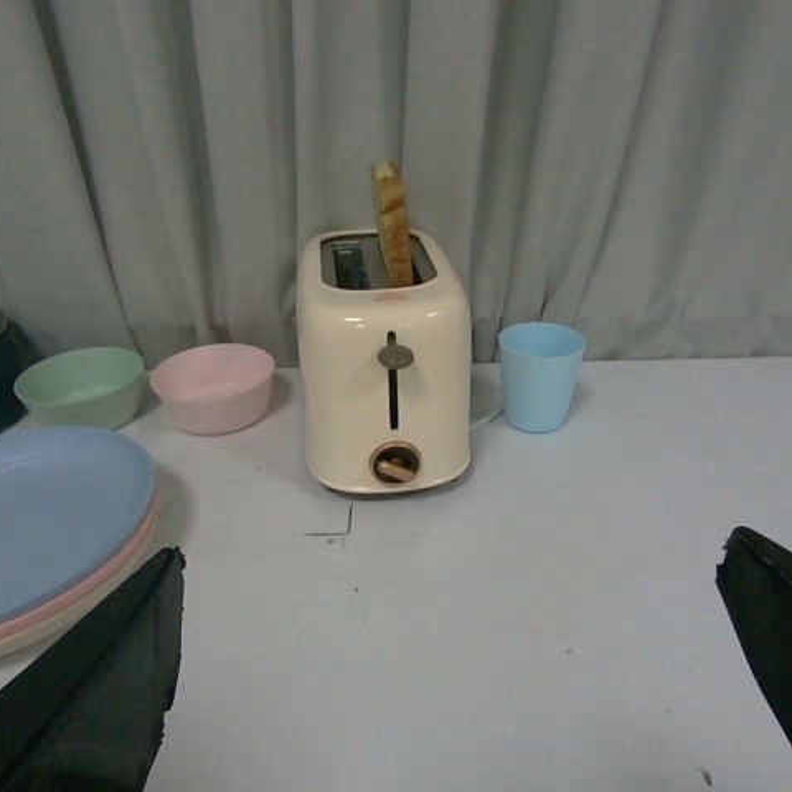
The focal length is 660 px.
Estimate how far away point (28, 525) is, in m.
0.492
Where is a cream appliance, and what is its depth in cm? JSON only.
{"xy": [383, 350], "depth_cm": 43.3}
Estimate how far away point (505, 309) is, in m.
0.665
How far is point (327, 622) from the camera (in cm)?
41.0
